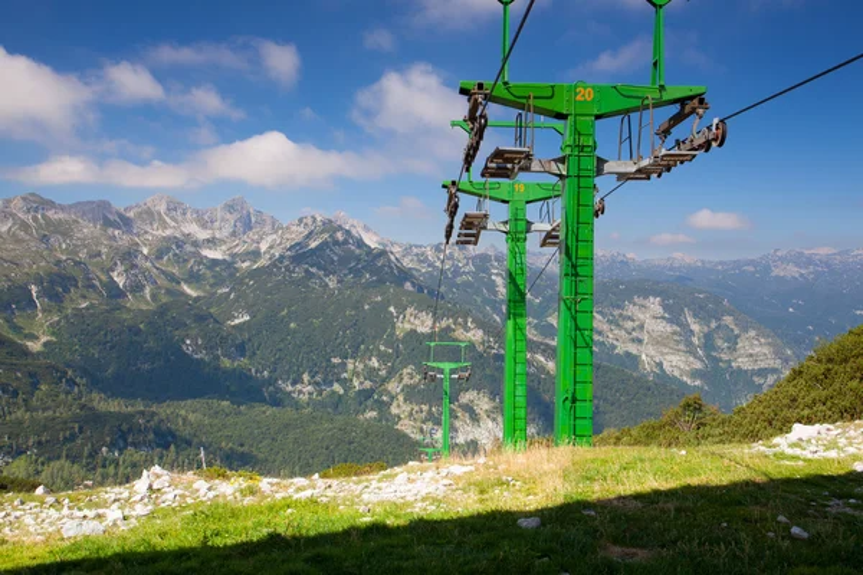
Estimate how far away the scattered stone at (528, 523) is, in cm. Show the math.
Endpoints: (516, 523), (541, 523)
Real span ≈ 37.4 cm
Span in pixels = 541 - 516 = 25 px
Focal length ≈ 570 px
Distance = focal length × real span / span in pixels = 570 × 37.4 / 25 = 852.7 cm
